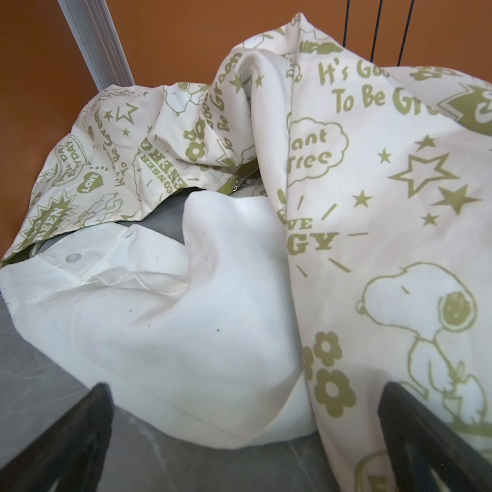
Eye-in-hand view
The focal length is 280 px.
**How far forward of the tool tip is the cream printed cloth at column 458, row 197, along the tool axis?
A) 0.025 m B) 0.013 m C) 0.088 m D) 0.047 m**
D) 0.047 m

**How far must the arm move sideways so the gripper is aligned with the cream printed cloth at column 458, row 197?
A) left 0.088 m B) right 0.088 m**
B) right 0.088 m

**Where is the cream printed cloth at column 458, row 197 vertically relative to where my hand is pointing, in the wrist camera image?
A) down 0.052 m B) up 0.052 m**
B) up 0.052 m

